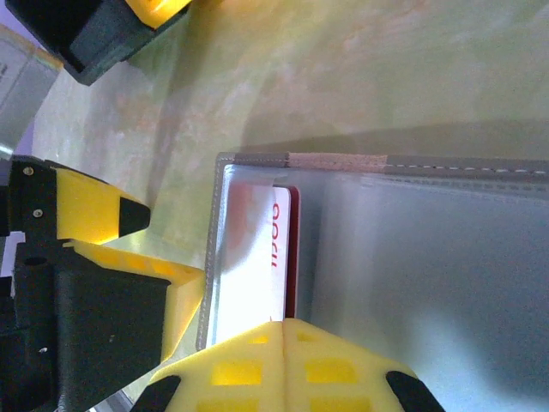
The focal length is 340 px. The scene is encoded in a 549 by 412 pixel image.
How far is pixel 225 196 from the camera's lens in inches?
6.69

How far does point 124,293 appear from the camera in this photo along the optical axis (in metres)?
0.114

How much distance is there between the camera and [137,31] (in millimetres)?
184

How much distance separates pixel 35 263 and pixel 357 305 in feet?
0.347

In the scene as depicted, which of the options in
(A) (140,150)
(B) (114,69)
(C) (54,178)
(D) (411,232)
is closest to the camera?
(D) (411,232)

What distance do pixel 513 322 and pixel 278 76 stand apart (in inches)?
4.86

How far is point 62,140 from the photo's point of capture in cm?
41.3

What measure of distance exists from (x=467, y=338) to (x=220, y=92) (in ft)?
0.511

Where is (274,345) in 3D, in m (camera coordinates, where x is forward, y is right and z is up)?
(0.075, 0.000, -0.031)

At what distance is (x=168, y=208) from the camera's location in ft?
0.694

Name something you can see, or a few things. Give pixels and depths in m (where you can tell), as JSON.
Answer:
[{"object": "pale red-printed credit card", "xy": [281, 232]}, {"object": "flat grey card holder", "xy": [446, 282], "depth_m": 0.094}]

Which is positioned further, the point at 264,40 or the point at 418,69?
the point at 264,40

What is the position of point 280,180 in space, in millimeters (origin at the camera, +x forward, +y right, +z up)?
(144, 1, 11)

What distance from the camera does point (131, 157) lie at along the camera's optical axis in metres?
0.256

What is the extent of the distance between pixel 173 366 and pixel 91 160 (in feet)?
1.035

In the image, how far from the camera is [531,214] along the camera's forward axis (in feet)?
0.264

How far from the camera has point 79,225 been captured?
208 millimetres

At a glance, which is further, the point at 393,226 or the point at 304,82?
the point at 304,82
